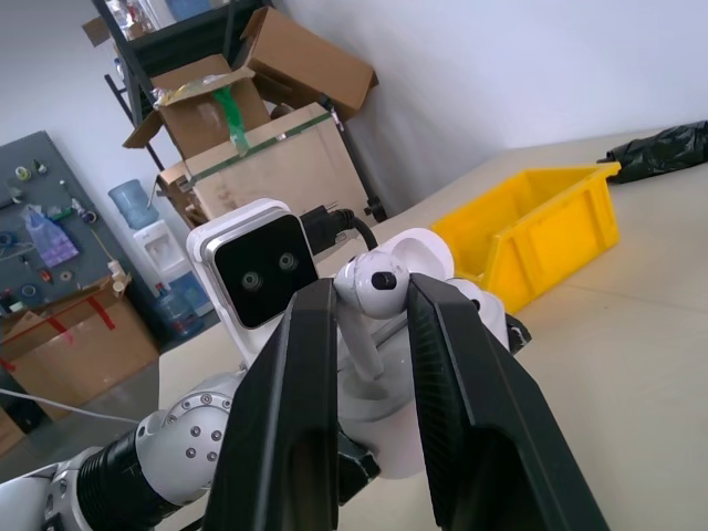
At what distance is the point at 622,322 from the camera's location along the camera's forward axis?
34.0 centimetres

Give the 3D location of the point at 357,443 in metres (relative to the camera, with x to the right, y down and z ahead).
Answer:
(0.003, 0.048, 0.117)

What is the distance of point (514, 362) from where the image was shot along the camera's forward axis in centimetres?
6.7

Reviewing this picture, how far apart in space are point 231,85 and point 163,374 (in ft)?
2.387

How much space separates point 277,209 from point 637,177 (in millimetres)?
552

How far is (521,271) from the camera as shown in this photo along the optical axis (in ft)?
1.343

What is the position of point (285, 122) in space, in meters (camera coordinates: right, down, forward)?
(-0.155, -0.365, 1.125)

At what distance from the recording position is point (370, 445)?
115 millimetres

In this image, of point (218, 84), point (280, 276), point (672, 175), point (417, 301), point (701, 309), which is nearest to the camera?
point (417, 301)

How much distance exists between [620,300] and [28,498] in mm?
438

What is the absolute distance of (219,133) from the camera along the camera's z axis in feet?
3.584

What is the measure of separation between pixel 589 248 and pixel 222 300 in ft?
1.274

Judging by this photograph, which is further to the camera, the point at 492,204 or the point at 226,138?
the point at 226,138

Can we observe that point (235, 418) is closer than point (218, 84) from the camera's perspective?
Yes

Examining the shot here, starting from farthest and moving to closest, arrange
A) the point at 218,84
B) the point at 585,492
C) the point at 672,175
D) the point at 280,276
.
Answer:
the point at 218,84
the point at 672,175
the point at 280,276
the point at 585,492

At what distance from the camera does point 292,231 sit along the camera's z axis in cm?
19.1

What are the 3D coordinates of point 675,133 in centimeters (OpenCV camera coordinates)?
(41.9, -16.6, 54.9)

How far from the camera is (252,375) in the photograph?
67mm

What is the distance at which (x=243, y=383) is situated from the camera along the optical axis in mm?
66

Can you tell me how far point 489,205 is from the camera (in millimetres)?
525

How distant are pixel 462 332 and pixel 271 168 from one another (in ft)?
3.641

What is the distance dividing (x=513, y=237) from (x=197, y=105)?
0.916 m

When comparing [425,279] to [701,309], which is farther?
[701,309]
